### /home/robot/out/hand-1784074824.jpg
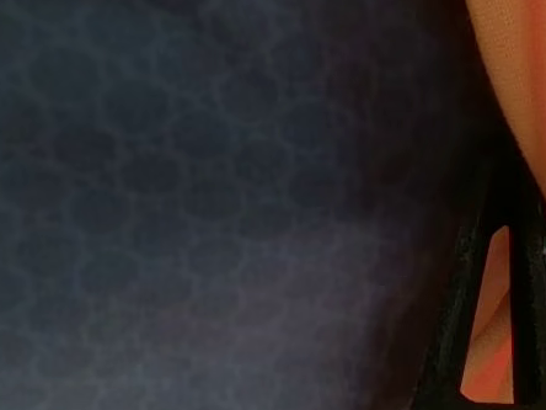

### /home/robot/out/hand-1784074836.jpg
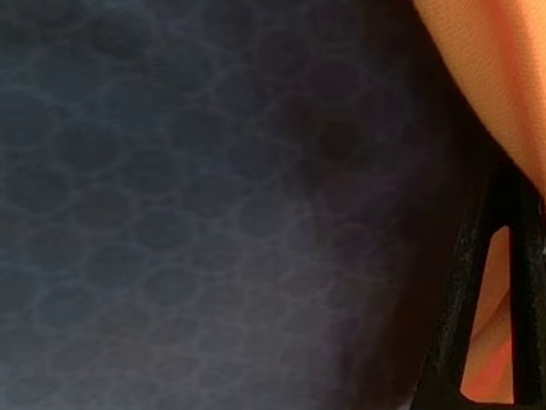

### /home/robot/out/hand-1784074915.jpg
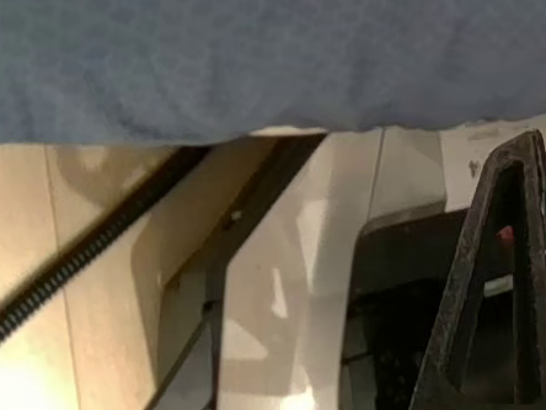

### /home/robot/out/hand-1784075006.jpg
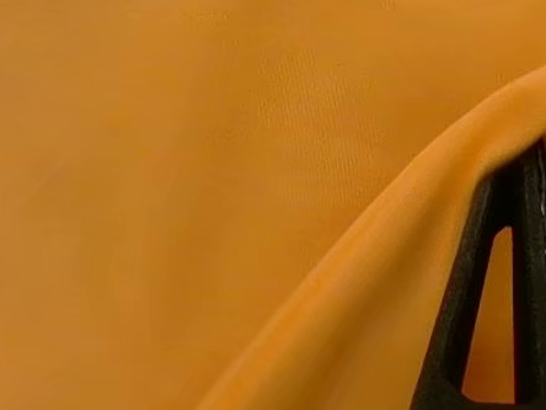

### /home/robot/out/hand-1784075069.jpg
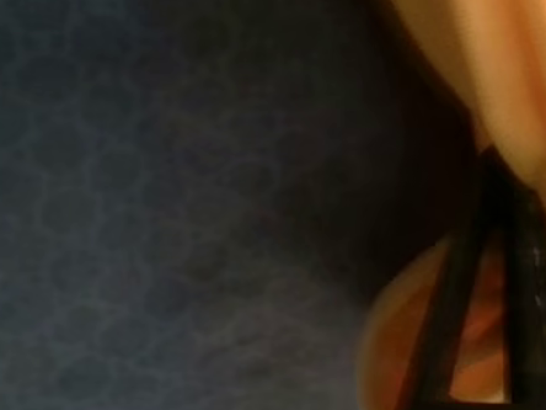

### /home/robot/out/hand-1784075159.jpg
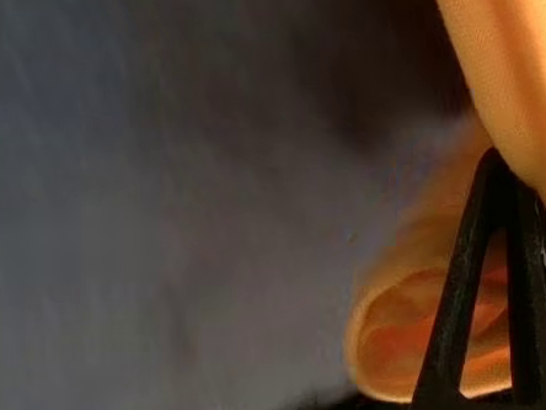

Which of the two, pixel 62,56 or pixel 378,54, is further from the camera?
pixel 378,54
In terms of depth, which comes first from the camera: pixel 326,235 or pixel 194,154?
pixel 194,154
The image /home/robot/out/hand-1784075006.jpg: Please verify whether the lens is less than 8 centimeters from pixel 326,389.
no
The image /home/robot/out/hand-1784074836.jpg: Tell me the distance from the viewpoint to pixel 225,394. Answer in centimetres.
about 13.2 centimeters
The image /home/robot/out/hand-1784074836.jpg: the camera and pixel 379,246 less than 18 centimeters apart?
yes
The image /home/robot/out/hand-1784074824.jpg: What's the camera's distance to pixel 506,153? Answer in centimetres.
about 11.3 centimeters
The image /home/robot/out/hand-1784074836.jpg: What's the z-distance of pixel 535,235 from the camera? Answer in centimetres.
about 10.0 centimeters
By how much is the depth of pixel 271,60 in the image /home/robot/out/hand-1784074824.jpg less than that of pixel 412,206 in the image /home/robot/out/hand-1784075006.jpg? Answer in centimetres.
3.0 centimeters
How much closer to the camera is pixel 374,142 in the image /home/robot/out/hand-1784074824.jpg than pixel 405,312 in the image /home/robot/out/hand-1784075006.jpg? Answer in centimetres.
2.6 centimeters
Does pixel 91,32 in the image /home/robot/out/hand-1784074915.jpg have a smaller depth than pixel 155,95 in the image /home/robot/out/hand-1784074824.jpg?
no
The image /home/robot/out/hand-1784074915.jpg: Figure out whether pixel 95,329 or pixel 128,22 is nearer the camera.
pixel 128,22
